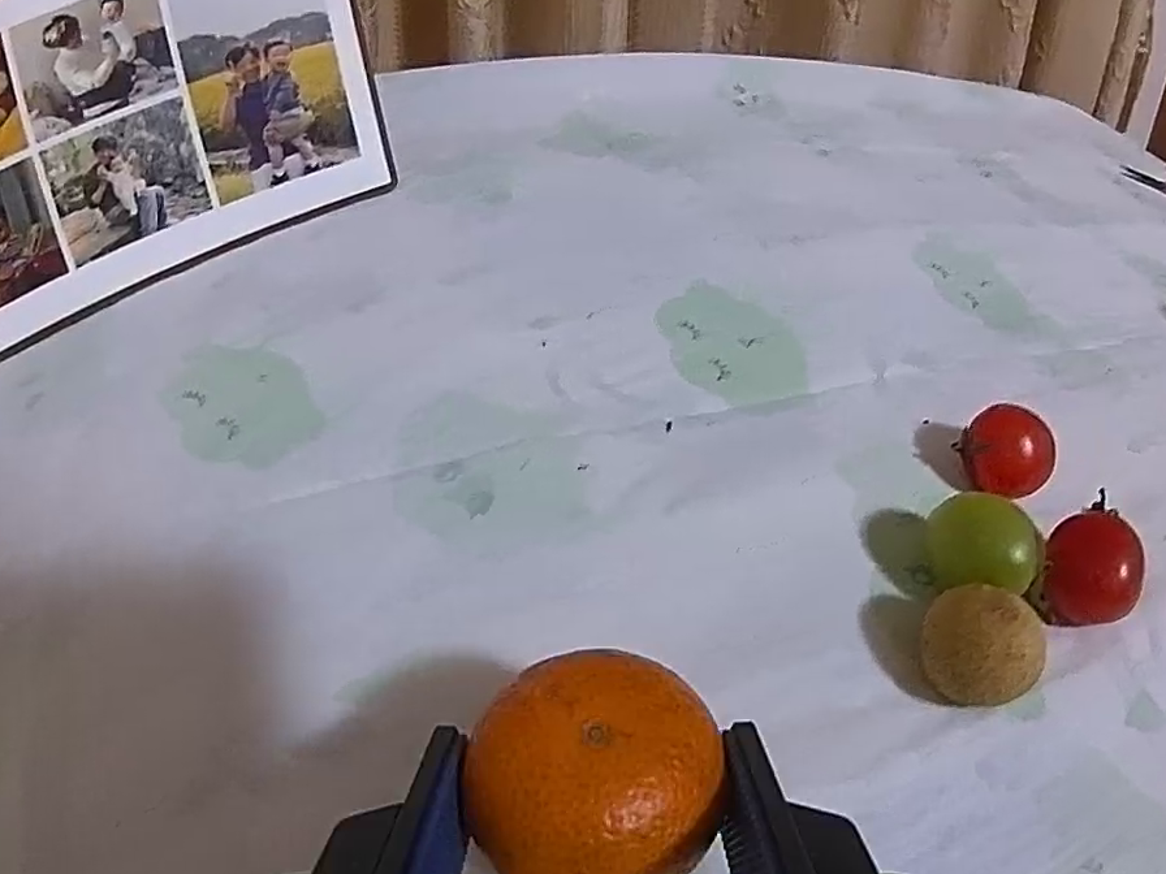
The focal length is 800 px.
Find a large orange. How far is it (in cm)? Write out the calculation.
Position in the image: (591, 761)
Endpoints: (463, 780), (721, 780)
Size in pixels = 721 − 463 = 258 px
Actual size ≈ 3.5 cm
Distance = focal length × actual size ÷ size in pixels = 800 × 3.5 ÷ 258 = 10.9 cm
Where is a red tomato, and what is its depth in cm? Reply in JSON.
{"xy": [1010, 455], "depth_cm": 19.5}
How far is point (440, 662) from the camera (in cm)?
16.8
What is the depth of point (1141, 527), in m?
0.200
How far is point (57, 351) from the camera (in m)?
0.249
